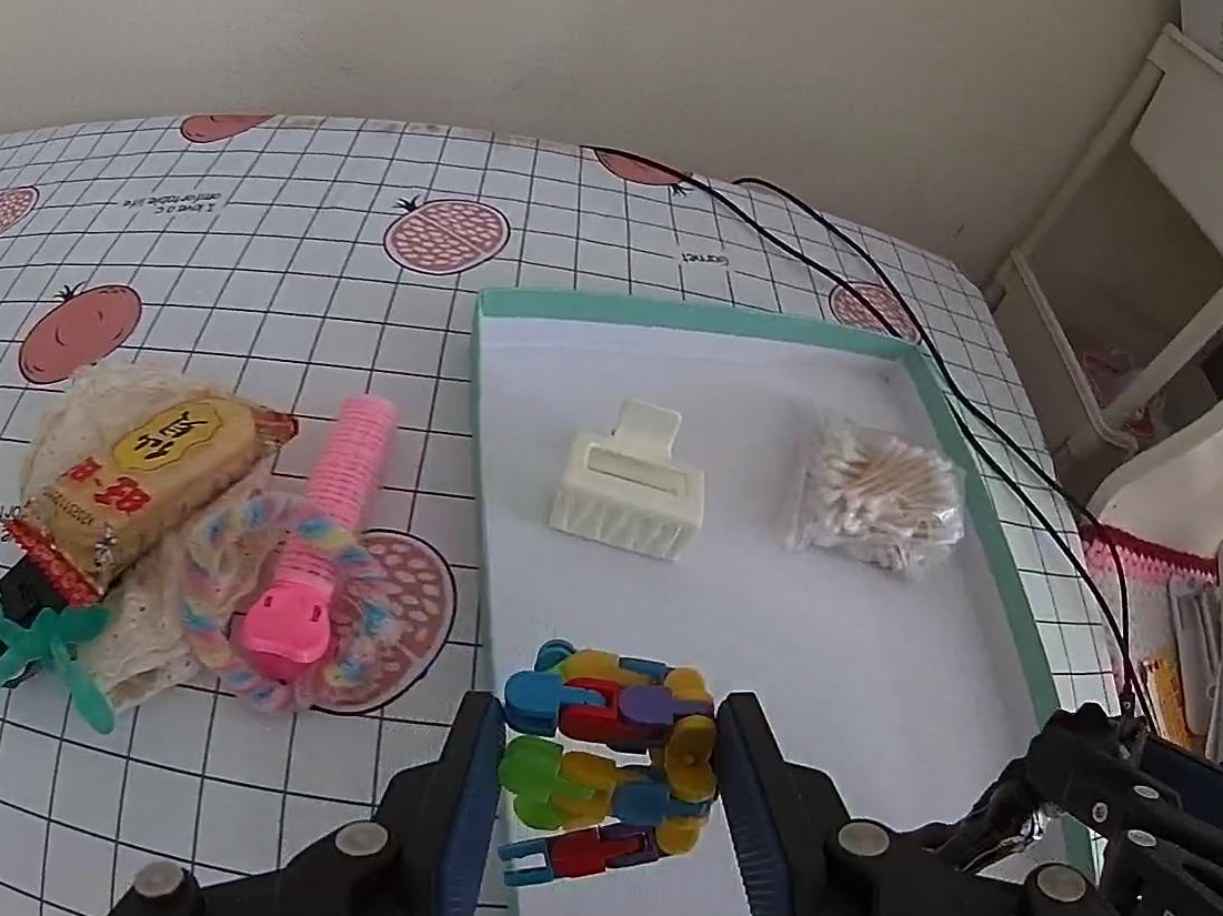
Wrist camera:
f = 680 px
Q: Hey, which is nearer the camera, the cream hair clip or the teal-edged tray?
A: The cream hair clip
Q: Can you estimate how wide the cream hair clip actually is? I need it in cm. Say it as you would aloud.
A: Five centimetres
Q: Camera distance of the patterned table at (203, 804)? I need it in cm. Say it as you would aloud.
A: Eighteen centimetres
